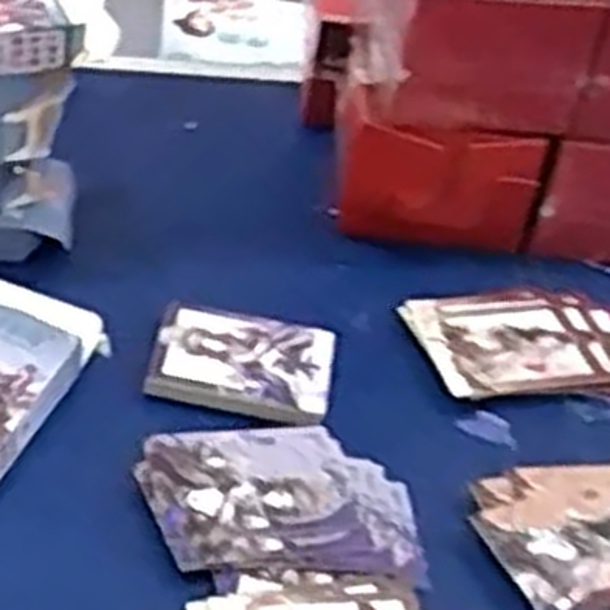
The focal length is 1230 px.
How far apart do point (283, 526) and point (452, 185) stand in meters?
0.254

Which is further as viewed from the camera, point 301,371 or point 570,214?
point 570,214

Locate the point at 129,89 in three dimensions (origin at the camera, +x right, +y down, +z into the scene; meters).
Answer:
(-0.126, -0.156, 0.877)

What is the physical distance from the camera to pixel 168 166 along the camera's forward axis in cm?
81.9

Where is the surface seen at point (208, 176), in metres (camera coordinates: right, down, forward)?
(-0.064, -0.086, 0.815)

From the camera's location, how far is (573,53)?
27.77 inches

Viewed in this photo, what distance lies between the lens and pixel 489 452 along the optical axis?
0.645 metres

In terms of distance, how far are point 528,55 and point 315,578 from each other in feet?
1.076

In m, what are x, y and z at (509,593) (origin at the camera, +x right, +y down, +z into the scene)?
(0.090, 0.128, 0.568)

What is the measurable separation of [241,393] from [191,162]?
0.806 ft

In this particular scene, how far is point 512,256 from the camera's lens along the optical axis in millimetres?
769

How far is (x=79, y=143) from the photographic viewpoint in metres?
0.818

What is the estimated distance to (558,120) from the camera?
2.413 feet

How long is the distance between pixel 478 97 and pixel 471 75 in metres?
0.016

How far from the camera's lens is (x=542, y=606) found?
56.0cm

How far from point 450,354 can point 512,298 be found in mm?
70

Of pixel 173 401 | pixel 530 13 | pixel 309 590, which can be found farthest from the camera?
pixel 530 13

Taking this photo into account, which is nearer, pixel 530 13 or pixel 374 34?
pixel 530 13

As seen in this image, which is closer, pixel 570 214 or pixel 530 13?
pixel 530 13

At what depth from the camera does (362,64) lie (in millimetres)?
794

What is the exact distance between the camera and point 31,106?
2.057 ft

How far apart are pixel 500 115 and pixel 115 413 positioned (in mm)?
295

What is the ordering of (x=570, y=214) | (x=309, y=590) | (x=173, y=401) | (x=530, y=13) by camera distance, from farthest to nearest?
(x=570, y=214)
(x=530, y=13)
(x=173, y=401)
(x=309, y=590)
